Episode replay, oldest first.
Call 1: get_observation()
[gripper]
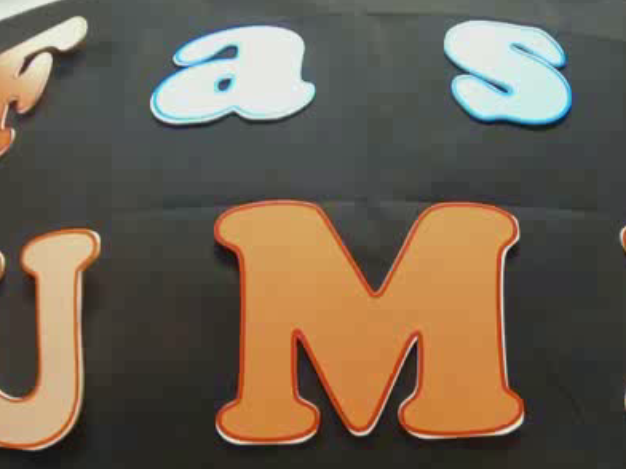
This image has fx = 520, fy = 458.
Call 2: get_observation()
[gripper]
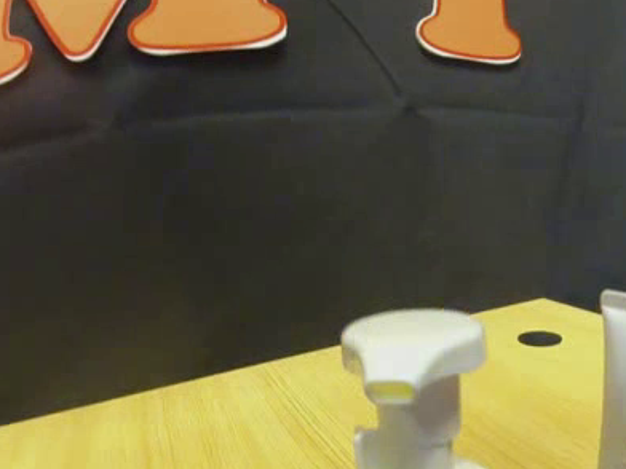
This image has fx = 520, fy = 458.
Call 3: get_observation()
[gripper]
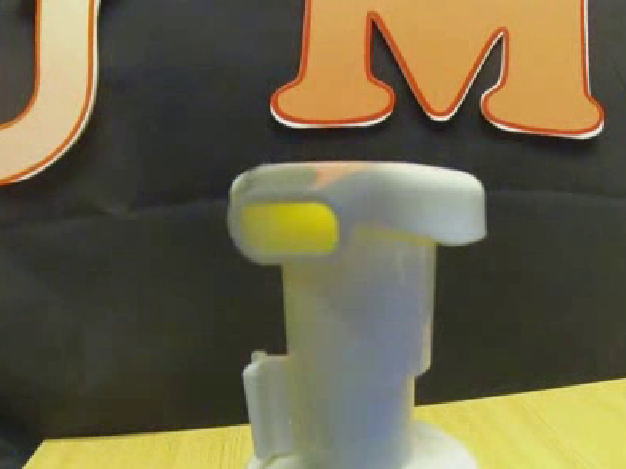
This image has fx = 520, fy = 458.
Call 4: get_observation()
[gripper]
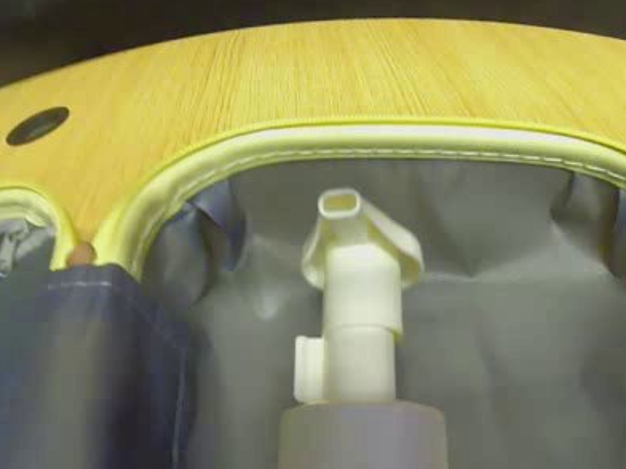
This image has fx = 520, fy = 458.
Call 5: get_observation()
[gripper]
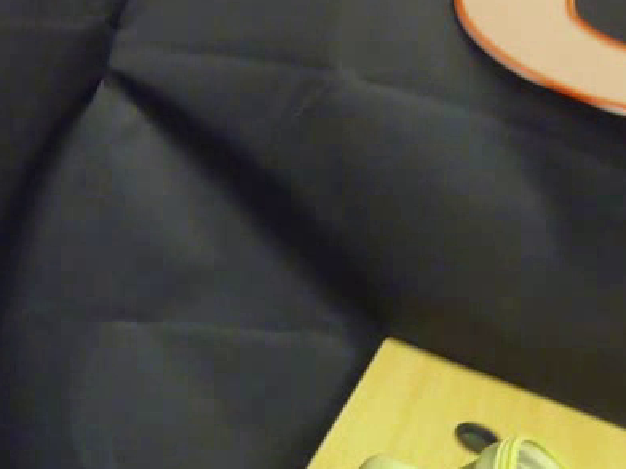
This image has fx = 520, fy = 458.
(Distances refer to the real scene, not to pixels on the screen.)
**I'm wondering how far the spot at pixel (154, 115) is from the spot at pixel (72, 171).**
12.5cm

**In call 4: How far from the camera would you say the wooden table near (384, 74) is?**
40.1cm

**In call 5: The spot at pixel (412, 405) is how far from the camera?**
52.6cm

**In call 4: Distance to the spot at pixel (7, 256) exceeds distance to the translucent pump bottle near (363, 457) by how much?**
12.6cm

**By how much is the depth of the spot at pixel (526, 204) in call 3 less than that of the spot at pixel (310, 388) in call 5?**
8.9cm

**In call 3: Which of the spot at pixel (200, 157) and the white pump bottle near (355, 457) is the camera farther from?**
The spot at pixel (200, 157)

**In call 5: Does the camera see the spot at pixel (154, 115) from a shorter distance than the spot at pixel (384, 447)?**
Nope

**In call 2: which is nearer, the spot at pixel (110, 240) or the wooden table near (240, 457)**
The wooden table near (240, 457)

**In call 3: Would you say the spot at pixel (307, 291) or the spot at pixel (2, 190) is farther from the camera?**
The spot at pixel (2, 190)

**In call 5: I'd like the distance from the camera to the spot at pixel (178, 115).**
60.4cm

